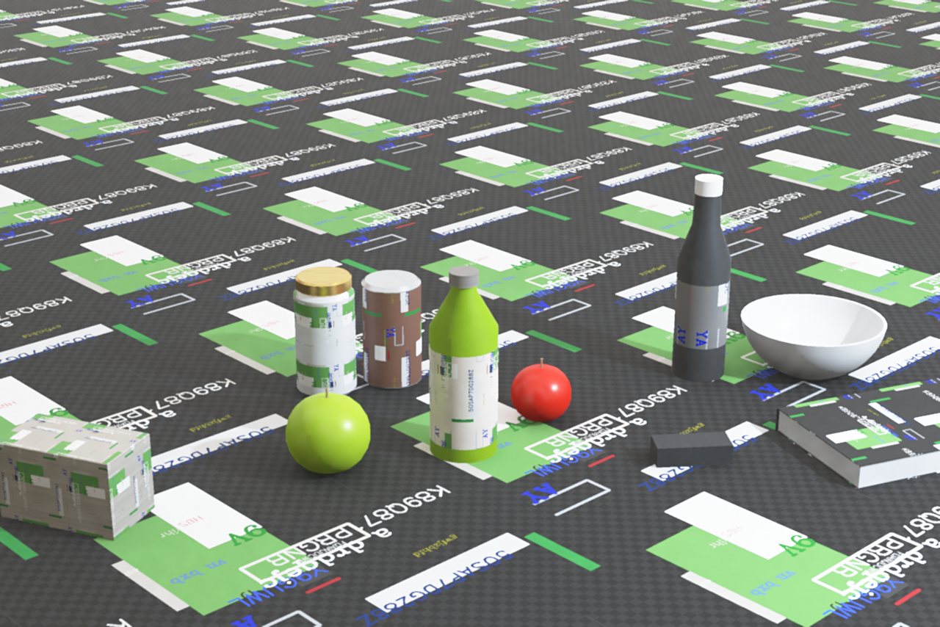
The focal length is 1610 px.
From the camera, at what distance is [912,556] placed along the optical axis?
1.454 m

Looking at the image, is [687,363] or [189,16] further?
[189,16]

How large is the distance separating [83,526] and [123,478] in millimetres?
60

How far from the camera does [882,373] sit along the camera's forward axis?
184.4cm

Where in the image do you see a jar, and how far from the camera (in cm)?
[324,331], 173.5 cm

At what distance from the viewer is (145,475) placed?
1.510m

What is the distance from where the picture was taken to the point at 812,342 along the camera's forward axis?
1.900 m

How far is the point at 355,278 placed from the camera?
2135 mm

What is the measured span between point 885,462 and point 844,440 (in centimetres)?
5.4

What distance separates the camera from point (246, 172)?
2.600 m

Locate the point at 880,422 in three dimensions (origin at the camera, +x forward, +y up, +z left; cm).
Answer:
(165.8, -11.3, -42.3)

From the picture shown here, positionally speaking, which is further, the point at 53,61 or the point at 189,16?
the point at 189,16

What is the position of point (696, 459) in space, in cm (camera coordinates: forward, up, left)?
(161.8, -14.8, -22.8)

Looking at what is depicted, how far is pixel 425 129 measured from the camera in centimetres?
286.0

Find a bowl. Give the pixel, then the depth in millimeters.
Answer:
[814,330], 1906 millimeters

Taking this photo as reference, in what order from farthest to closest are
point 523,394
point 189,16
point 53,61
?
point 189,16, point 53,61, point 523,394

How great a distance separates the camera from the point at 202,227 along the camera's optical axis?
7.657 ft

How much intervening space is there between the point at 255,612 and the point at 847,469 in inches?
23.95

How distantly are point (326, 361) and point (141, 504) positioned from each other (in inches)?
12.20
